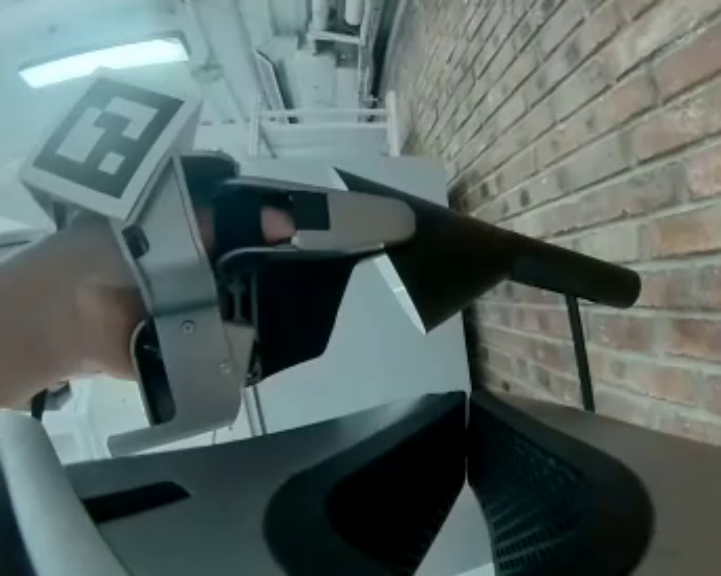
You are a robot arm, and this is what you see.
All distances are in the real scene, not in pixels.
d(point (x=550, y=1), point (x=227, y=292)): 575 mm
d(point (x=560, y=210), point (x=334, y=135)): 1155 mm
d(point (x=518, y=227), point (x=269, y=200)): 509 mm
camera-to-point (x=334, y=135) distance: 1323 mm
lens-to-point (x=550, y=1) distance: 306 mm
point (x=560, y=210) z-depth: 400 mm
